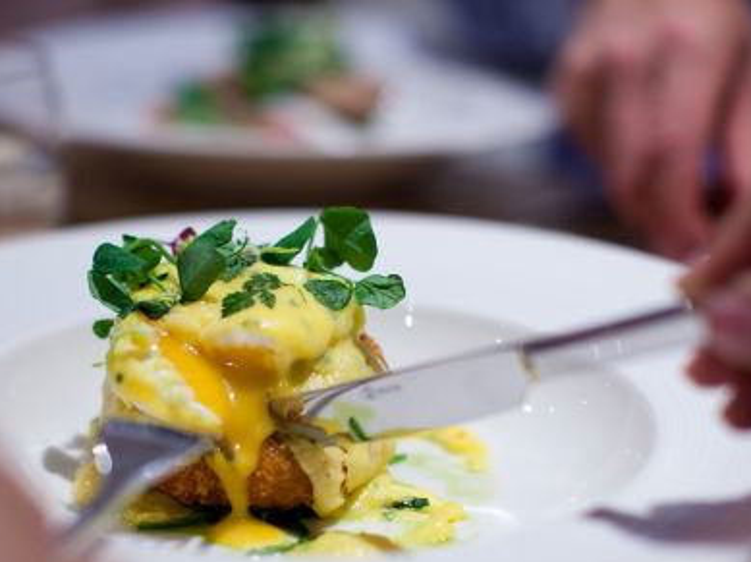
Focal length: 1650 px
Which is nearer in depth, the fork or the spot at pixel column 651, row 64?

fork

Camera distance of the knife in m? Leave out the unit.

0.420

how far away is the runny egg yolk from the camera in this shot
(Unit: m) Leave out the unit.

0.453

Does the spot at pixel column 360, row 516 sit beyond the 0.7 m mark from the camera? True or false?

False.

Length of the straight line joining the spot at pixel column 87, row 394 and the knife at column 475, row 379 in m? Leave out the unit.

0.150

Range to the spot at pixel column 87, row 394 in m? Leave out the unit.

0.524

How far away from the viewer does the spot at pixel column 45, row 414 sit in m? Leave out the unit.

0.511

